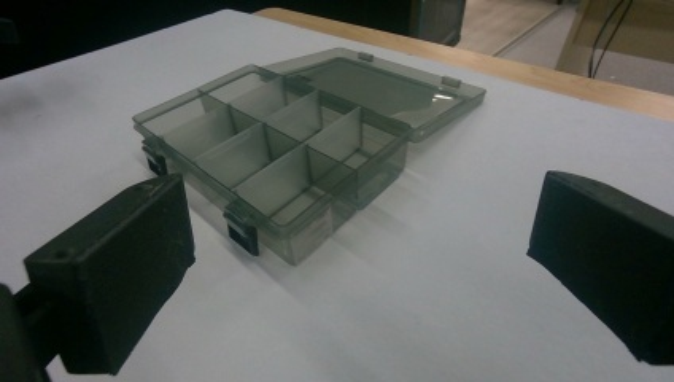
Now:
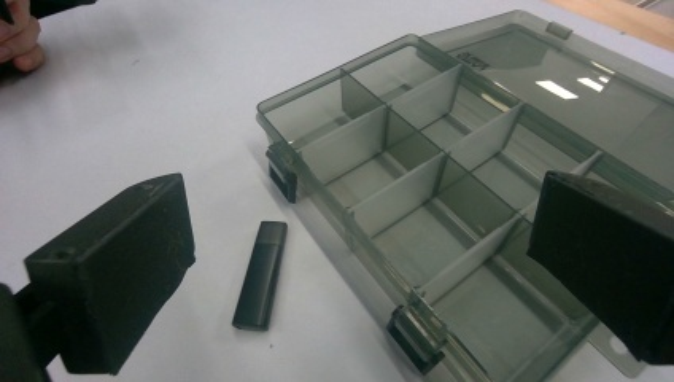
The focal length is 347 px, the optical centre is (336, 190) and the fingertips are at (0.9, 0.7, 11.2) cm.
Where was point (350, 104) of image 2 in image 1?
[212, 114]
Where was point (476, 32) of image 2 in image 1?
[309, 63]
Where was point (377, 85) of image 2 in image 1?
[231, 100]
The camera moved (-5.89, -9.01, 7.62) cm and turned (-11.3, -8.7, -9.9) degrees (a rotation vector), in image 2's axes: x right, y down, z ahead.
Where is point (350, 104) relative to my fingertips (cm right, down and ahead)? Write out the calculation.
Same point in image 1: (212, 114)
Lens distortion: small
Without the rotation = (212, 114) rotated by (11.3, 8.7, 9.9) degrees = (283, 26)
Parallax in y = 26 − 104 = -78 px
Pixels from centre = 26 − 190 = -164 px
Depth = (focal length × move down − pixels from centre × move ahead) ÷ parallax = (347 × (-9.01) − (-164) × 7.62) ÷ (-78) = (-3126.47 − (-1249.68)) ÷ (-78) = -1876.79 ÷ (-78) = 24.1 cm
Right of the camera = (x − centre x) × depth ÷ focal length = (350 − 336) × 24.1 ÷ 347 = 1.0 cm
Down from the camera = (y − centre y) × depth ÷ focal length = (104 − 190) × 24.1 ÷ 347 = -6.0 cm
Offset = (right, down, depth) − fingertips = (1.0, -6.0, 24.1) − (0.9, 0.7, 11.2) = (0.1, -6.7, 12.9) cm
If I closed now, would that point be between the fingertips? no
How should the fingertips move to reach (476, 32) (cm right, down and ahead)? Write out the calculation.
Same point in image 1: (309, 63)
Lens distortion: small
Without the rotation = (309, 63) rotated by (11.3, 8.7, 9.9) degrees = (393, -21)
Parallax in x = 393 − 476 = -83 px
Pixels from centre = 393 − 336 = 57 px
Depth = (focal length × move right − pixels from centre × move ahead) ÷ parallax = (347 × (-5.89) − 57 × 7.62) ÷ (-83) = (-2043.83 − 434.34) ÷ (-83) = -2478.17 ÷ (-83) = 29.9 cm
Right of the camera ≈ 12.1 cm
Down from the camera ≈ -13.7 cm
Offset = (right, down, depth) − fingertips = (12.1, -13.7, 29.9) − (0.9, 0.7, 11.2) = (11.2, -14.4, 18.7) cm
If I closed now, would that point be between the fingertips? no
